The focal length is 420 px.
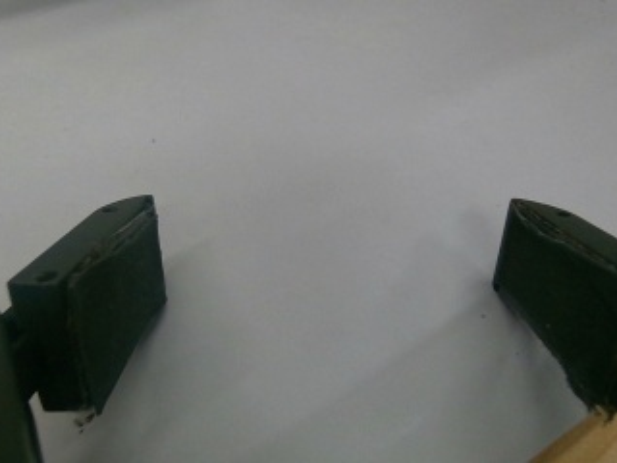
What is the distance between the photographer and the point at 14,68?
0.475 feet

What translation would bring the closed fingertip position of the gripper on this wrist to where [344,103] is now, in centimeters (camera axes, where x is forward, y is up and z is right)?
(2.7, 4.9, 0.3)

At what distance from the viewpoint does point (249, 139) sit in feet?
0.422

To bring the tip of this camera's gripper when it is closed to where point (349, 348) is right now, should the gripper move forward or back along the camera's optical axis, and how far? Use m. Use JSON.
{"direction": "back", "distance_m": 0.019}

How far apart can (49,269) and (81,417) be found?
0.133 feet

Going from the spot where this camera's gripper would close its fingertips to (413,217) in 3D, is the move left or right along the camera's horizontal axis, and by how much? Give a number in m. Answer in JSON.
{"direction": "right", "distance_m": 0.020}

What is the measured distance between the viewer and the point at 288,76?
147mm

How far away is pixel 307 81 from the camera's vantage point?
0.478 feet

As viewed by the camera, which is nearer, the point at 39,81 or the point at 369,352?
the point at 369,352

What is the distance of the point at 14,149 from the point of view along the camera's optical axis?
0.404 ft

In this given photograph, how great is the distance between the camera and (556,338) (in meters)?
0.074

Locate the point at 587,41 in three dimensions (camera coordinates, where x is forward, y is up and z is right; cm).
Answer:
(16.6, 7.6, 11.1)

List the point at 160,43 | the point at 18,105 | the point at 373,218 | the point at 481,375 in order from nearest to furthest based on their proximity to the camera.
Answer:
the point at 481,375 → the point at 373,218 → the point at 18,105 → the point at 160,43

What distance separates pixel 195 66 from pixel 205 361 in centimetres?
10.6

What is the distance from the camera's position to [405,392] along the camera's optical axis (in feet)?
0.291

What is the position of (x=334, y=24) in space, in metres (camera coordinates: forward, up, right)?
(0.167, 0.083, 0.010)

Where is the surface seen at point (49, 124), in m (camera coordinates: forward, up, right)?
(0.129, 0.034, -0.082)

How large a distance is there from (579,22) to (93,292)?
0.207m

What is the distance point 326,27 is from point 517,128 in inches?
3.24

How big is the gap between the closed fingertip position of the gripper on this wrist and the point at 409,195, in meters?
0.027

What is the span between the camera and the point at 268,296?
0.327ft

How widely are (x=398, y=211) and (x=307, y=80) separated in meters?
0.062

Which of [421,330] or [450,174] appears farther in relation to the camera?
[450,174]

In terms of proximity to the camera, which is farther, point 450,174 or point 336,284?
point 450,174

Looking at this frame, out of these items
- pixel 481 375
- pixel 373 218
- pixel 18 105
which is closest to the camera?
pixel 481 375

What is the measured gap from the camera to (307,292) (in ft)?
0.331
